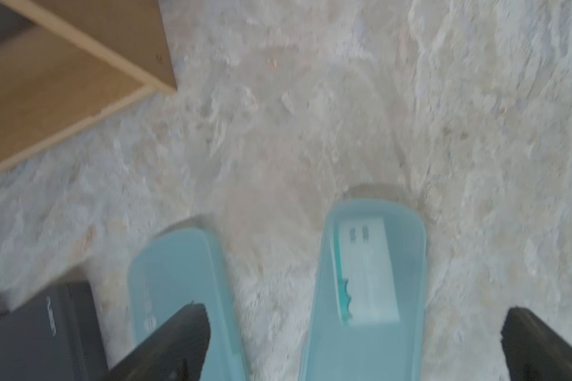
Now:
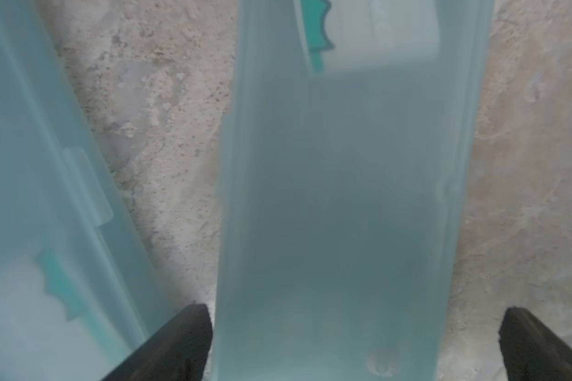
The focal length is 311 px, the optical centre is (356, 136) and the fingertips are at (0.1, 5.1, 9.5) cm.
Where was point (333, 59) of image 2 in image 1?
[353, 322]
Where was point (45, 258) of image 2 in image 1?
out of view
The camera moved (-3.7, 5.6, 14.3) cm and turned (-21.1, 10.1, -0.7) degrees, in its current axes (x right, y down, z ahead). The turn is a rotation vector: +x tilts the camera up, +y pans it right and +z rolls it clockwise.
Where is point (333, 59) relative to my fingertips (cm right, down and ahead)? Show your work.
Match in image 1: (353, 322)
Lens distortion: small, but non-square pixels can throw off triangulation
Estimated depth ≈ 10.9 cm
Right of the camera ≈ -0.8 cm
Down from the camera ≈ -2.5 cm
From the fingertips = (right, down, depth) - fingertips = (-0.8, -2.5, 10.9) - (0.1, 5.1, 9.5) = (-0.9, -7.6, 1.4) cm
If I closed now, would that point be between the fingertips? no
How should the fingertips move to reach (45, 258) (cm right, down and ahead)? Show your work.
Match in image 1: out of view, so can't triangulate
Estimated depth ≈ 11.1 cm
Right of the camera ≈ -11.1 cm
Down from the camera ≈ 4.0 cm
From the fingertips = (right, down, depth) - fingertips = (-11.1, 4.0, 11.1) - (0.1, 5.1, 9.5) = (-11.2, -1.1, 1.6) cm
If I closed now, would that point be between the fingertips? no
